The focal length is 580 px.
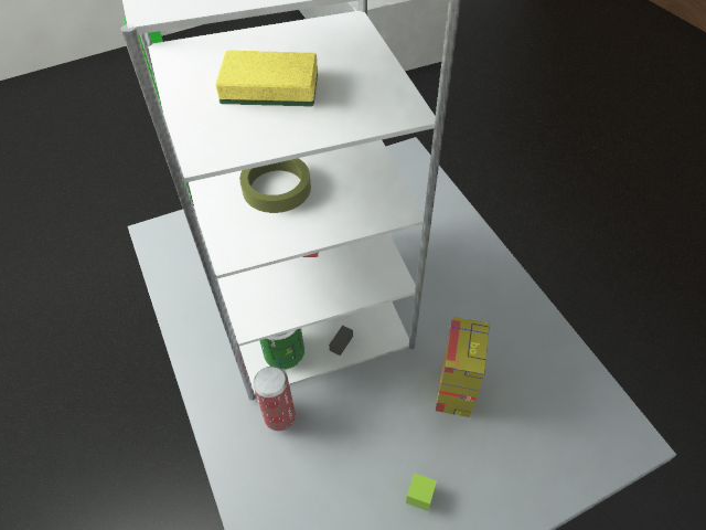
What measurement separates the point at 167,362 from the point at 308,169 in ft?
4.509

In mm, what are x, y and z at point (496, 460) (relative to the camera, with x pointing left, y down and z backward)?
(-238, 324, -950)

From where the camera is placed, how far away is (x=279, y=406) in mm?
921

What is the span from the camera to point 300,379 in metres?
1.044

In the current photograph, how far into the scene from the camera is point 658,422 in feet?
6.030

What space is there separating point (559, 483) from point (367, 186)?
56.7cm

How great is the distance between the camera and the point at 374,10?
2731 mm

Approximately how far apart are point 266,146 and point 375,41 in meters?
0.253

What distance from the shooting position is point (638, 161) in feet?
8.594

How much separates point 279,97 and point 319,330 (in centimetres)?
52.1

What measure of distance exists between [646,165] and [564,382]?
6.447ft

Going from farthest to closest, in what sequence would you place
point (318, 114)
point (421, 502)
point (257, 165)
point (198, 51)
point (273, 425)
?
point (273, 425) > point (421, 502) > point (198, 51) > point (318, 114) > point (257, 165)

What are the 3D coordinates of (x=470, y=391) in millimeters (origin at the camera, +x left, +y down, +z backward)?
(-188, 203, -925)

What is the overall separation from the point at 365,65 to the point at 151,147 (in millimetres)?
2172

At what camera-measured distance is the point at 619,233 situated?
92.41 inches

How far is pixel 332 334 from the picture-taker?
110.1 centimetres

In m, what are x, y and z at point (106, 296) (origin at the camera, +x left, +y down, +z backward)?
(0.896, 0.115, -2.191)

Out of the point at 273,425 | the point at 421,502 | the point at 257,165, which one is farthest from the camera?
the point at 273,425

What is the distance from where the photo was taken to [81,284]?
2227mm

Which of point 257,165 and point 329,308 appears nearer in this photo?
point 257,165

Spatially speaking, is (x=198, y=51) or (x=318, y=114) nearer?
(x=318, y=114)

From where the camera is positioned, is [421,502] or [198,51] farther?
[421,502]

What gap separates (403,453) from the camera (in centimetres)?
96.2
